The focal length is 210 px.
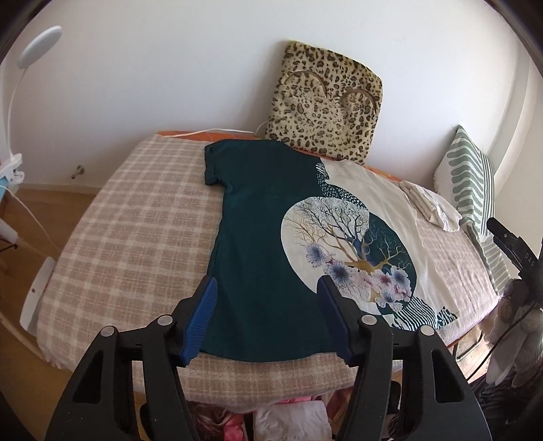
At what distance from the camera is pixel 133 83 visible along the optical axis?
1.558 ft

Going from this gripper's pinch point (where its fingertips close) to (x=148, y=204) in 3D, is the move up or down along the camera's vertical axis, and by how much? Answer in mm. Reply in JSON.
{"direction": "up", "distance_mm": 69}

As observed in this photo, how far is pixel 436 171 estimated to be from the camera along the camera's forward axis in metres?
0.77

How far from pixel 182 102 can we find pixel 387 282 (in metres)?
0.74

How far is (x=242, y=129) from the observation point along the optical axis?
0.64m

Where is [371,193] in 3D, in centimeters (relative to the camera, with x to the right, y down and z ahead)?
(27.7, -8.2, 50.6)

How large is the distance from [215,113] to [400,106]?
0.70m

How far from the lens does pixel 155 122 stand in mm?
587

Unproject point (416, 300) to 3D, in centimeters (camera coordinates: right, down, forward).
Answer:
(26.4, 13.4, 28.1)

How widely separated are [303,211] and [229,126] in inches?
17.36

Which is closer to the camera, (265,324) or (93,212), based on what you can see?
(265,324)

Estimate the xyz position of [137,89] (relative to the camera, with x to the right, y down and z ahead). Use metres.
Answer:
(-0.442, -0.460, 0.494)

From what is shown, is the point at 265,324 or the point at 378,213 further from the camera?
the point at 378,213

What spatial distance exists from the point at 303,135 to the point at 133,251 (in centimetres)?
56.1

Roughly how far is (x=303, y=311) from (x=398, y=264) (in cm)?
23.5

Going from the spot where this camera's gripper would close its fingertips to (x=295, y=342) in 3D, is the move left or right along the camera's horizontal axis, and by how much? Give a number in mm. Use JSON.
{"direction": "right", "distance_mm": 31}

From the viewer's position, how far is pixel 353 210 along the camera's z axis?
42.6cm

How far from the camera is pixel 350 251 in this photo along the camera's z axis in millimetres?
331

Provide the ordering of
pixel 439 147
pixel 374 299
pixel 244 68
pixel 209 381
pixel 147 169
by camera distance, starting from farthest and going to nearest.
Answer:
pixel 439 147, pixel 244 68, pixel 147 169, pixel 374 299, pixel 209 381

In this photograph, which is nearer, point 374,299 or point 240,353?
point 240,353

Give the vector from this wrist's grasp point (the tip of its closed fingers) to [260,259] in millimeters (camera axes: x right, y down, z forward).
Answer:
(-10, 12, 149)

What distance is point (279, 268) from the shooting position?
0.28m

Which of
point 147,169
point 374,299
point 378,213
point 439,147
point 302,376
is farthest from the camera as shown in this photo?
point 439,147

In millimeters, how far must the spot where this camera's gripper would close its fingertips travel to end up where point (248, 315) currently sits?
111

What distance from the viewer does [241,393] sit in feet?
0.51

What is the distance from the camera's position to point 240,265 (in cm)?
26.3

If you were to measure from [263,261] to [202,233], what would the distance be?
0.319ft
